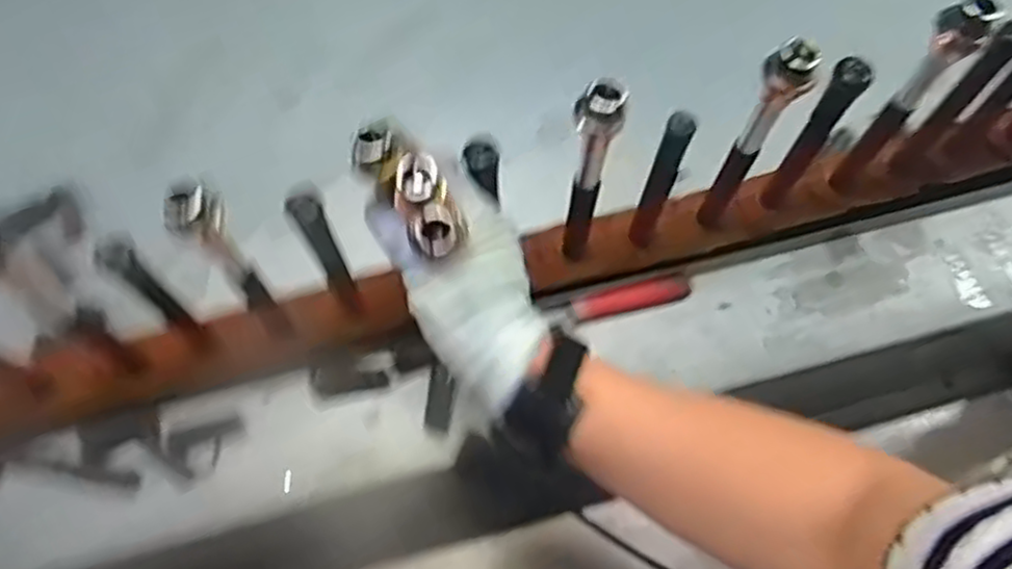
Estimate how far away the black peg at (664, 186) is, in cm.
48.6
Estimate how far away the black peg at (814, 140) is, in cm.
49.8
